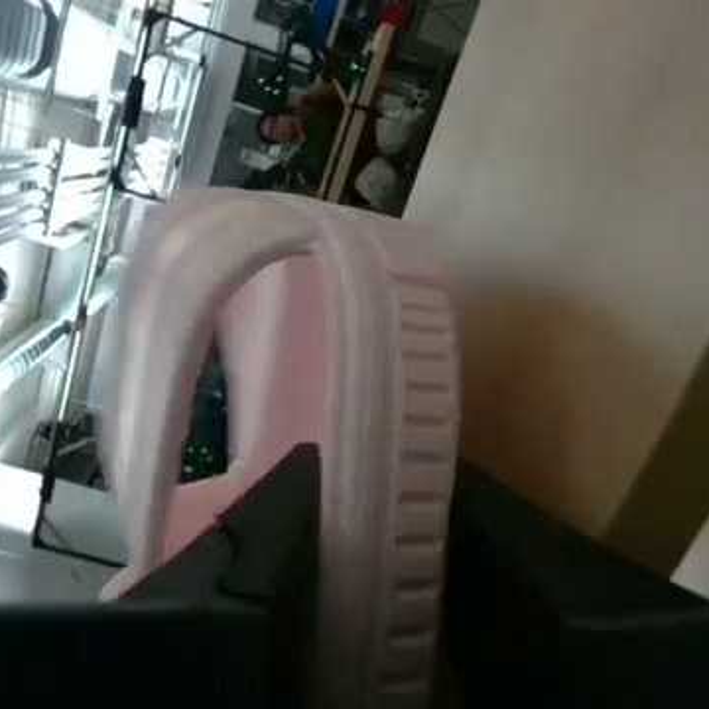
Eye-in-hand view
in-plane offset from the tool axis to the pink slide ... 0.5 centimeters to the left, then 3.3 centimeters up
